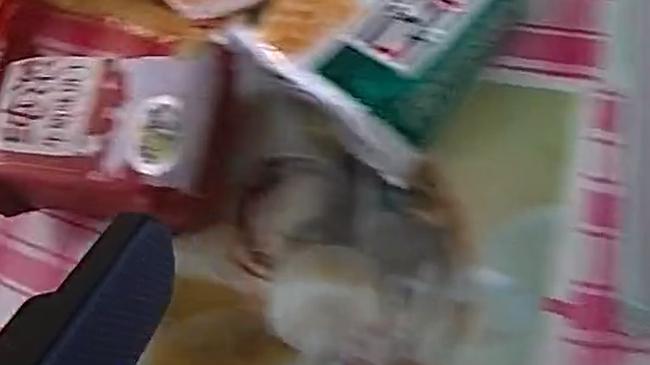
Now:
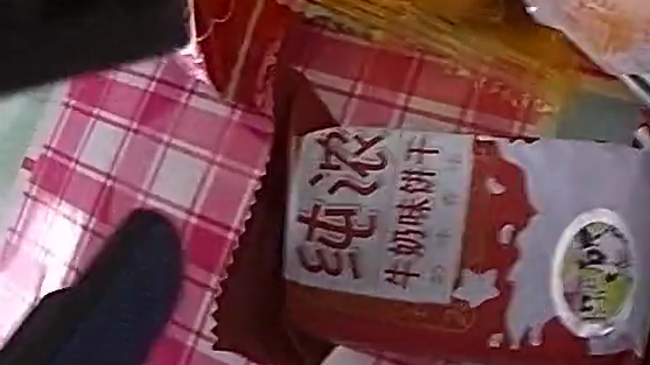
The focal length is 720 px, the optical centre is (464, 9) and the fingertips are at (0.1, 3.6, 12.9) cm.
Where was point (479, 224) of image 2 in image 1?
[97, 107]
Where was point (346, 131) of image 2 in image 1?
[39, 60]
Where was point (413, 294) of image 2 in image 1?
[56, 150]
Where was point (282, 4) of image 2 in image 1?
out of view
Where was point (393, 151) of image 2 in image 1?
[61, 68]
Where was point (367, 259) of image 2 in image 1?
[36, 132]
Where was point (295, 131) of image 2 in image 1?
[9, 61]
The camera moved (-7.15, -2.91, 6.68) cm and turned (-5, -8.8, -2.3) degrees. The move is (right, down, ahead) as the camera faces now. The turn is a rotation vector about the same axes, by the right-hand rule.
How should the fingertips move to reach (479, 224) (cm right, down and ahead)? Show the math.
Match in image 1: (97, 107)
Lens distortion: too large to triangulate
Depth ≈ 11.7 cm
Right of the camera = (x - centre x) * depth / focal length = (479 - 464) * 11.7 / 720 = 0.2 cm
Down from the camera = (y - centre y) * depth / focal length = (224 - 9) * 11.7 / 720 = 3.5 cm
Offset = (right, down, depth) - fingertips = (0.2, 3.5, 11.7) - (0.1, 3.6, 12.9) = (0.1, -0.1, -1.2) cm
Between the fingers? yes
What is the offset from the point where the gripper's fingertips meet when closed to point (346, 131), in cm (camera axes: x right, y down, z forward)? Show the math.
Match in image 1: (39, 60)
Lens distortion: too large to triangulate
Depth ≈ 13.0 cm
Right of the camera = (x - centre x) * depth / focal length = (346 - 464) * 13.0 / 720 = -2.1 cm
Down from the camera = (y - centre y) * depth / focal length = (131 - 9) * 13.0 / 720 = 2.2 cm
Offset = (right, down, depth) - fingertips = (-2.1, 2.2, 13.0) - (0.1, 3.6, 12.9) = (-2.2, -1.4, 0.1) cm
Between the fingers? maybe
